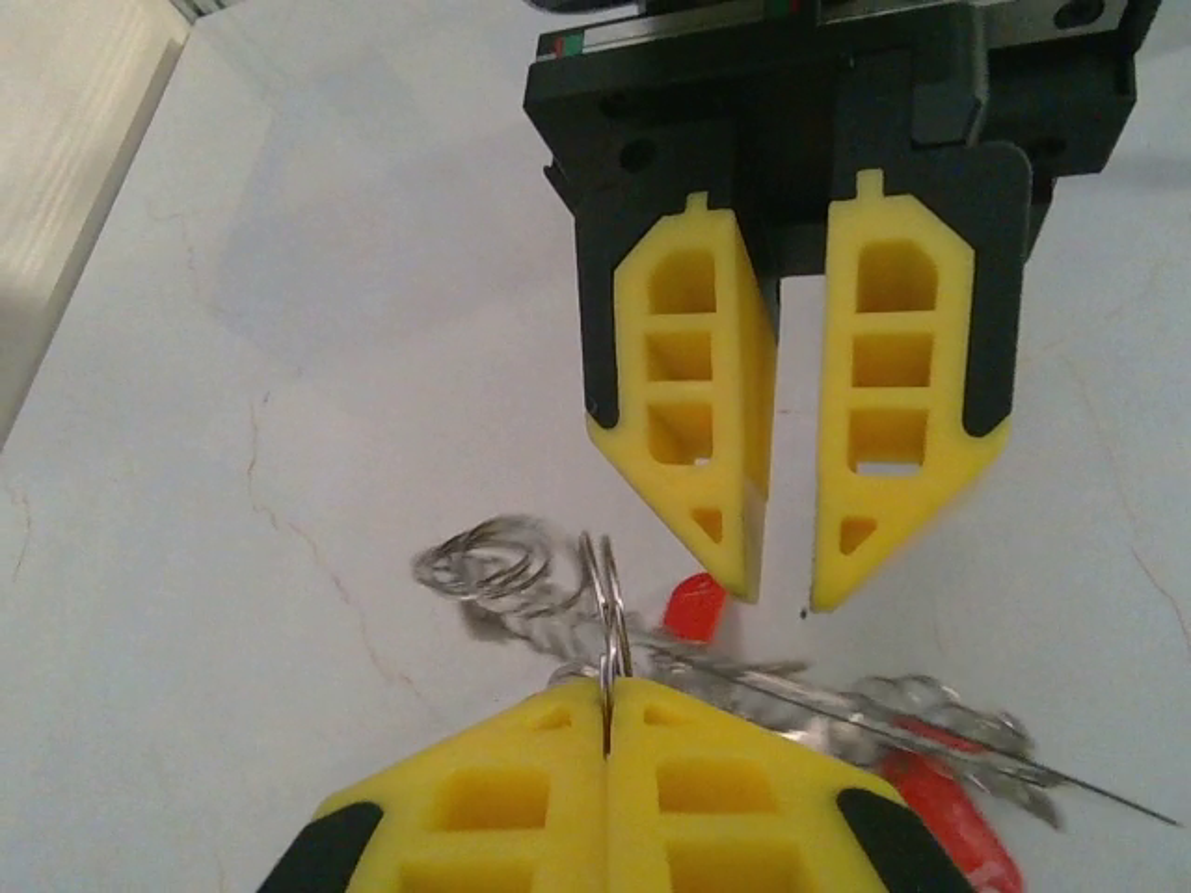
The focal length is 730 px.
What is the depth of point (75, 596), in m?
0.395
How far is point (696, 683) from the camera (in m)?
0.254
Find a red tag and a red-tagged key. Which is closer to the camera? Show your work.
Red tag: pixel (696, 599), depth ≈ 26.7 cm
Red-tagged key: pixel (940, 800), depth ≈ 21.0 cm
Comparison: 21.0 < 26.7
Closer: red-tagged key
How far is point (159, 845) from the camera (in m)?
0.312
